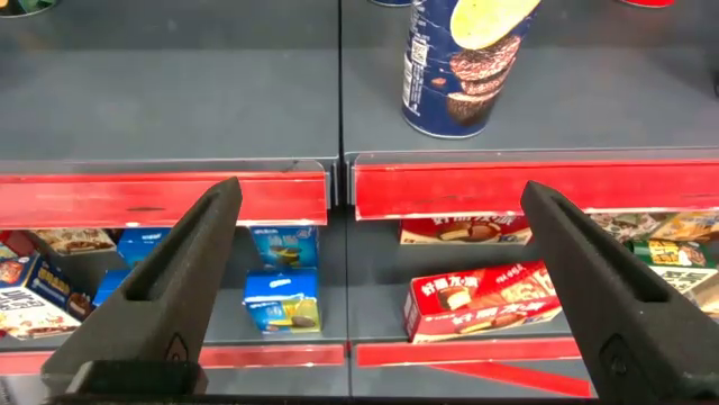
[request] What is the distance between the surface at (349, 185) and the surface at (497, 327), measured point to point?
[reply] About 0.420 metres, straight-line.
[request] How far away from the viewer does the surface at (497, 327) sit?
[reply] Looks like 0.548 metres.
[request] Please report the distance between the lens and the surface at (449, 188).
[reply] That's 0.247 metres.
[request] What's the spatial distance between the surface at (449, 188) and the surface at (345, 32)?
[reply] ~0.183 metres
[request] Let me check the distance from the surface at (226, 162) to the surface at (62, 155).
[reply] ~0.112 metres
